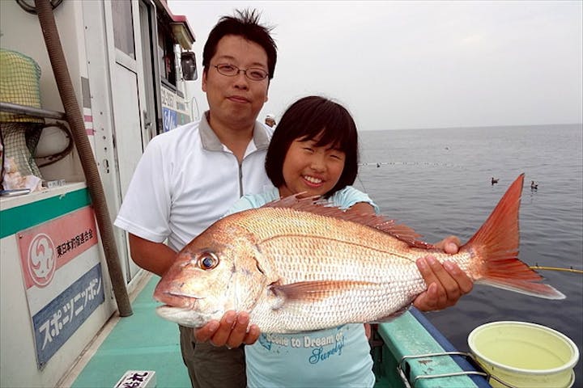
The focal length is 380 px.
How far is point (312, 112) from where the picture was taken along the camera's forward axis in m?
1.91

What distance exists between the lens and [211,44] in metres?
2.10

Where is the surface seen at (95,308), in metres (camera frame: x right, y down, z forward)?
(-1.78, 1.04, 3.50)

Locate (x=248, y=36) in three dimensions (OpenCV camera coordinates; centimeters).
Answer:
(-23, -83, 202)

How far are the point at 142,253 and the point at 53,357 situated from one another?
4.61 ft

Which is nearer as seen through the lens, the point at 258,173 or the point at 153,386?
the point at 258,173

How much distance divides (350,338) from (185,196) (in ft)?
3.64

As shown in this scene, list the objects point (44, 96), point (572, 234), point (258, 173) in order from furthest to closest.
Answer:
1. point (572, 234)
2. point (44, 96)
3. point (258, 173)

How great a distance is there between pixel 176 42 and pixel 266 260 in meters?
7.65

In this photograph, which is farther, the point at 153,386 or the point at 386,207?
the point at 386,207

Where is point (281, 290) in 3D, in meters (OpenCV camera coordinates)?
(-0.04, 0.37, 1.46)

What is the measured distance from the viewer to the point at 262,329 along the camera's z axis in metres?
1.45

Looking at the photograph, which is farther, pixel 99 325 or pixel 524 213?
pixel 524 213

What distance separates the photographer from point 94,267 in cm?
347

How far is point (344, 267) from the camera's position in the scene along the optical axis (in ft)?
5.20

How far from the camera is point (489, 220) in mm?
1606

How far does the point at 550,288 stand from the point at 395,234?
0.61 metres

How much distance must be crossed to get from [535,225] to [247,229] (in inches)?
643

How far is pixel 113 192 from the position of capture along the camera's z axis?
3797 mm

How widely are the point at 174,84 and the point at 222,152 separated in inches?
256

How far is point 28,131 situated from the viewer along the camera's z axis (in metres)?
3.02

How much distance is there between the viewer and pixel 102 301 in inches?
143

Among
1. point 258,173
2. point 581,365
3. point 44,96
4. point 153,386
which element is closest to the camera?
point 258,173
